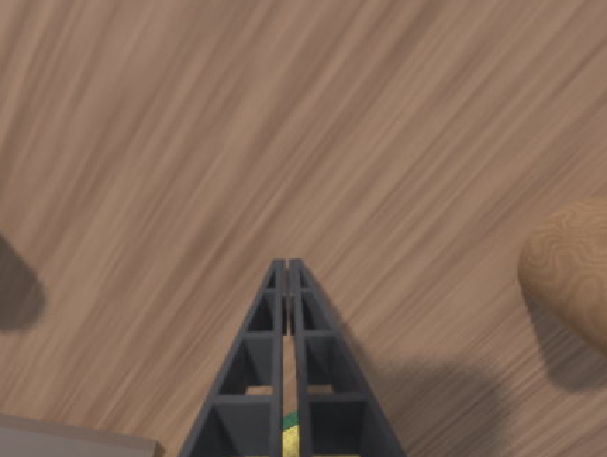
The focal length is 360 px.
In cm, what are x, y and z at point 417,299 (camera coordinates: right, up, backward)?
(4.4, -2.7, -14.1)

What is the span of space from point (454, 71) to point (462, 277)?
7.3cm

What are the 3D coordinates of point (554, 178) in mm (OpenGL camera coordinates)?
(85, 17, -127)

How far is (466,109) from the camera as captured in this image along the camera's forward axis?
0.114 m

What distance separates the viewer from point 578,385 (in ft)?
0.563

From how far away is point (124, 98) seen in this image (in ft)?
0.331

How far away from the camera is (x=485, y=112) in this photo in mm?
115

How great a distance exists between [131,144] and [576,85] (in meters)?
0.136

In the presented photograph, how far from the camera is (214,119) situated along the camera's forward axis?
0.348ft

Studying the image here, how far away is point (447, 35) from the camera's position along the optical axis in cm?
10.5

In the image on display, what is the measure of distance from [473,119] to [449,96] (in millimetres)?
11

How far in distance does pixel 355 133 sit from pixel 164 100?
5.7 cm

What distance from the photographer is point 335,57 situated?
10.4 cm

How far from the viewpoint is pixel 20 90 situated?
0.097 metres

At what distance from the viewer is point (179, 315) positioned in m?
0.132

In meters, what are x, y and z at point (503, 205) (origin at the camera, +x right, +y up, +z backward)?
(0.069, 0.008, -0.129)

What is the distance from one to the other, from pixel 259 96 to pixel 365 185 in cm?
4.3
